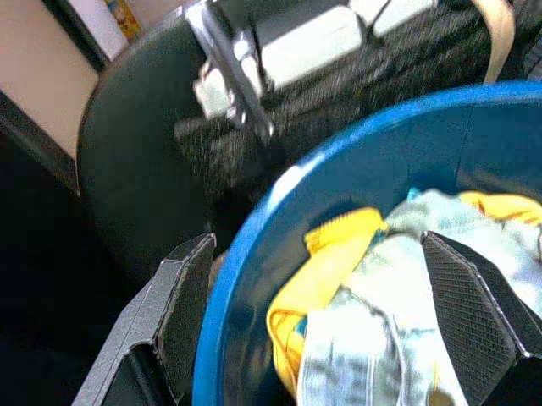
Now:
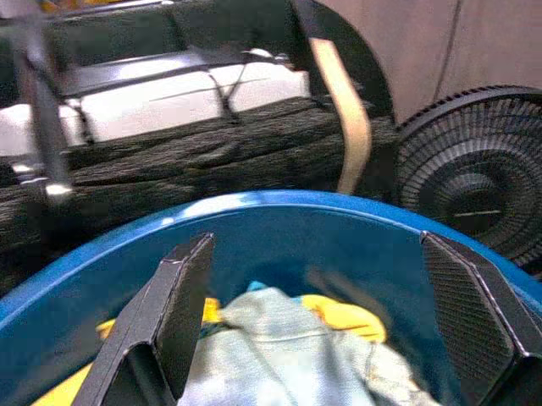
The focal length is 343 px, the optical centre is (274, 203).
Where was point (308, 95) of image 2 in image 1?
[442, 3]
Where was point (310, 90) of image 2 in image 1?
out of view
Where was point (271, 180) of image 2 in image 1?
[424, 87]
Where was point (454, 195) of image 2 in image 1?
out of view
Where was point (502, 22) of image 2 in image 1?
out of view
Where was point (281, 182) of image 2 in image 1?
[433, 87]
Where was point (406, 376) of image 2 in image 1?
out of view
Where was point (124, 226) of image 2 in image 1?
[314, 151]
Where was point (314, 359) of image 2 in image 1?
[485, 247]
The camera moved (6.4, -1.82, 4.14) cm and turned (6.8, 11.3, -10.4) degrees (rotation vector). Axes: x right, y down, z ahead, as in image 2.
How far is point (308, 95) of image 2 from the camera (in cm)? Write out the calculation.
Match in image 1: (442, 3)
Lens distortion: small
Corrected for the turn = (442, 3) rotated by (-6.8, -11.3, 10.4) degrees = (384, 90)
Shift in x = 384 − 308 = 76 px
Pixels from centre = 384 − 274 = 110 px
Depth = (focal length × move right − pixels from centre × move ahead) / shift = (343 × 6.4 − 110 × 4.14) / 76 = (2195.2 − 455.4) / 76 = 1739.8 / 76 = 22.9 cm
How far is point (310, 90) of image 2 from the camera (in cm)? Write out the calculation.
Match in image 1: out of view, so can't triangulate
Depth by eye ≈ 22.8 cm
